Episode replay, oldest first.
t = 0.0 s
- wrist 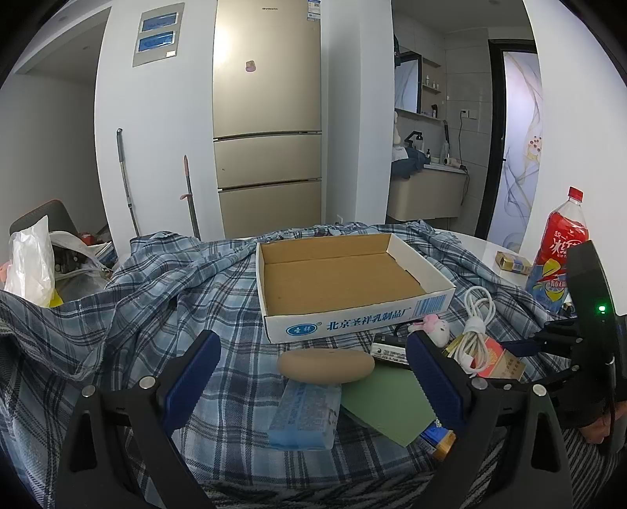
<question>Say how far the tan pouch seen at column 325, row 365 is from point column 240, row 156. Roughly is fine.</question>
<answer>About 1068 mm</answer>
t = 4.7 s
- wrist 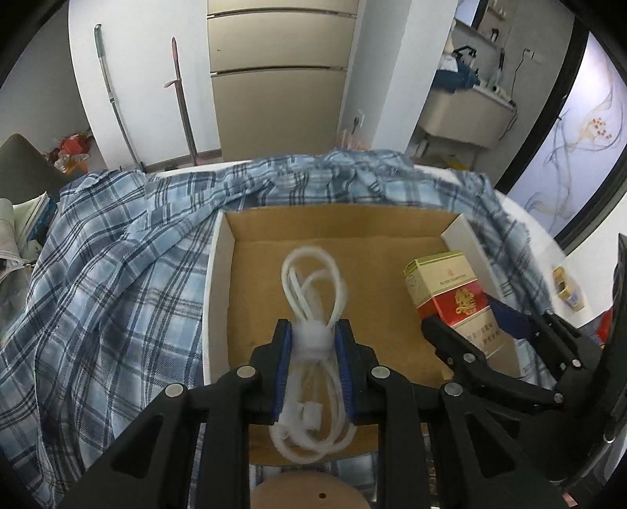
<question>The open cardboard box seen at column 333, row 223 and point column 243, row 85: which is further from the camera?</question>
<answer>Point column 243, row 85</answer>
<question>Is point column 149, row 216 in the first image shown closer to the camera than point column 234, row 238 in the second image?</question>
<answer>No</answer>
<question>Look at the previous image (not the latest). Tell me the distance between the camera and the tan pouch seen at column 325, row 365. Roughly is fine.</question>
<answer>About 166 mm</answer>
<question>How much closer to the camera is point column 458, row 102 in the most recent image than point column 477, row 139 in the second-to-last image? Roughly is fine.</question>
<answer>603 mm</answer>
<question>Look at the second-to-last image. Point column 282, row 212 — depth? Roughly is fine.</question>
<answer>About 1201 mm</answer>
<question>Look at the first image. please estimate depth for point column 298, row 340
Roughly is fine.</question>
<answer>About 247 mm</answer>
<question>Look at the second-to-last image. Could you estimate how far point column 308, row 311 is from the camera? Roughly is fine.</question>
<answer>About 296 mm</answer>
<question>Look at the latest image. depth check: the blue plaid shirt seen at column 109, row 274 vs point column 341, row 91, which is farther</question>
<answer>Point column 341, row 91</answer>
